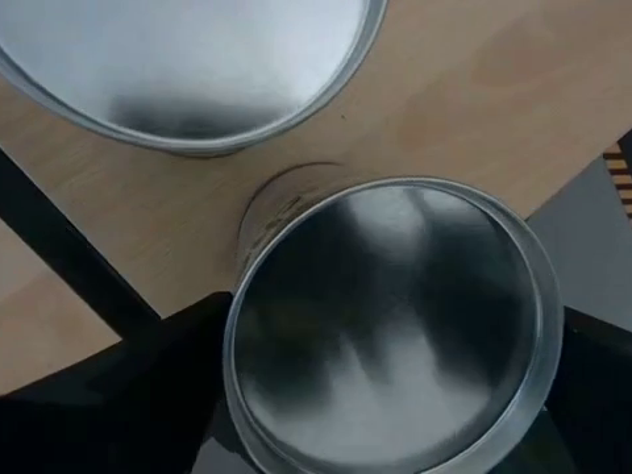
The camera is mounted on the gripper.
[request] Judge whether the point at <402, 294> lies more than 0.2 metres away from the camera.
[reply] no
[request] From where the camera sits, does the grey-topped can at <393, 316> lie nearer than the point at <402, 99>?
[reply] yes
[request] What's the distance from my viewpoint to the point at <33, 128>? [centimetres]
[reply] 15 centimetres
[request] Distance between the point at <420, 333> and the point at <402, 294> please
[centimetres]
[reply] 1 centimetre
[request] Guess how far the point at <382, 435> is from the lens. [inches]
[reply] 4 inches
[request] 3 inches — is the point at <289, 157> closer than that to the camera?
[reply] no
